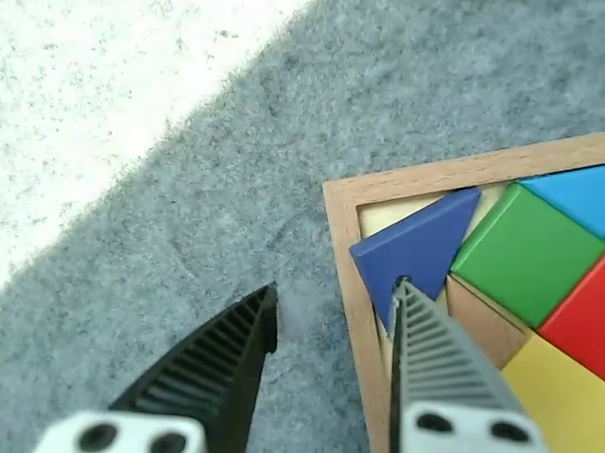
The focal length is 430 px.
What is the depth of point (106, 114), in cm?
16.0
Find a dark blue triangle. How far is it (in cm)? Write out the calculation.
Location: (421, 249)
Edges: (408, 216), (444, 282)
Size in the image = sqrt((444 - 408)**2 + (282 - 216)**2) = 75 px
Actual size ~ 2.5 cm
Depth = focal length * actual size / size in the image = 430 * 2.5 / 75 = 14.3 cm
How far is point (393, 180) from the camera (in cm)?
14.2
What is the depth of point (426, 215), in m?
0.140
